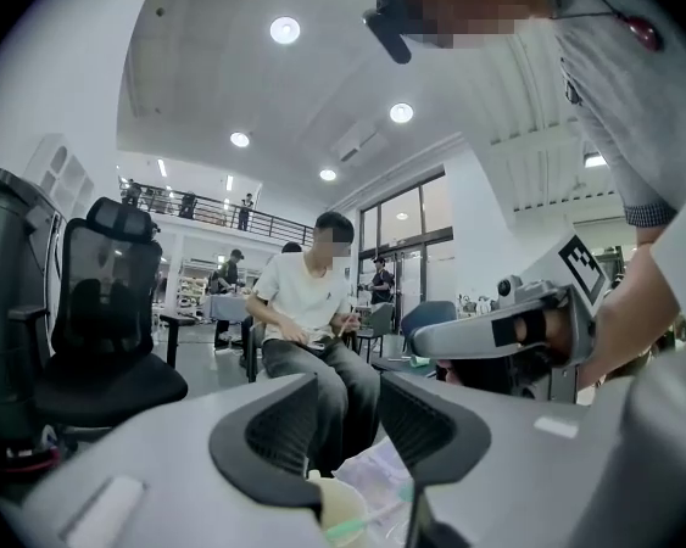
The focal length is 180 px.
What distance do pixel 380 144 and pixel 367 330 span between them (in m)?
5.074

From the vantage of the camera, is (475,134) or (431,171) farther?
(431,171)

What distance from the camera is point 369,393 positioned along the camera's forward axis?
0.489 m

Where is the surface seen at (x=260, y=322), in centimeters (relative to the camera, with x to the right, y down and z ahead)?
(-40.7, 23.3, 84.5)

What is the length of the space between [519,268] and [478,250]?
90.0 cm

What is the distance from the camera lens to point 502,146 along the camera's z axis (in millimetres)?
1444

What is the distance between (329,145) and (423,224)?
379.5 centimetres

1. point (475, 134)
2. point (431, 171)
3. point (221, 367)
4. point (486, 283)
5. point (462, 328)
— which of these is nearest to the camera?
point (462, 328)

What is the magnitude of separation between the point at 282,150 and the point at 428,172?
4.633 meters

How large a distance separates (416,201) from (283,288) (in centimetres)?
541.2

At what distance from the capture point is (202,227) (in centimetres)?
449.3

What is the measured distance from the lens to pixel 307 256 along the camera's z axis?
3.002 feet

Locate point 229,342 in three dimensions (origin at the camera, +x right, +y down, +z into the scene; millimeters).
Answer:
(-1746, 1037, 2479)

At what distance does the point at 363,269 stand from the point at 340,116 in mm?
4860

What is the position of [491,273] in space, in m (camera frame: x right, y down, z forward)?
(2.885, -0.041, 2.974)

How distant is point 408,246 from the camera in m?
5.105

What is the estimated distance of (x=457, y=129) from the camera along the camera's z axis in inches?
136.34

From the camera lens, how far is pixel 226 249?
5411mm

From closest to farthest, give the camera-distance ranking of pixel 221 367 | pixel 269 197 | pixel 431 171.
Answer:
pixel 221 367 < pixel 431 171 < pixel 269 197

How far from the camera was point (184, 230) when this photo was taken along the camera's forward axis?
13.914 feet

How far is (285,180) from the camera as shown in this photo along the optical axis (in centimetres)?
637.7

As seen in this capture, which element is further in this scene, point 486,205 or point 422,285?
point 422,285
